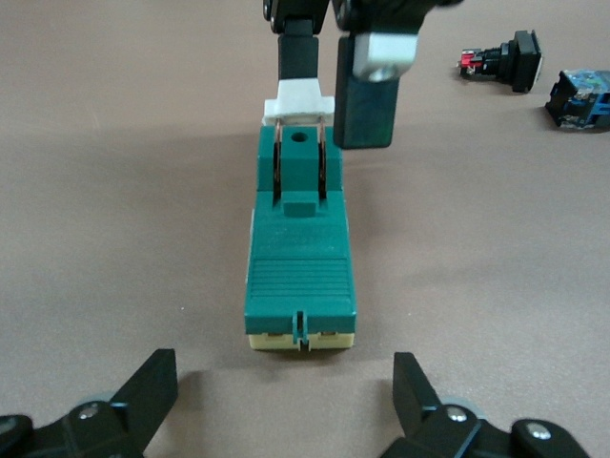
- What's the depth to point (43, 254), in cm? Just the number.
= 19.5
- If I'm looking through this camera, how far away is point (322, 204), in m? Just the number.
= 0.178
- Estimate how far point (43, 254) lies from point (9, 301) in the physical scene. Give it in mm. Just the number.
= 29
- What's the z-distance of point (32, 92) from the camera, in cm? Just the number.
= 31.5
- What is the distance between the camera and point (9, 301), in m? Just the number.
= 0.176
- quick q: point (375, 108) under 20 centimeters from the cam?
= Yes
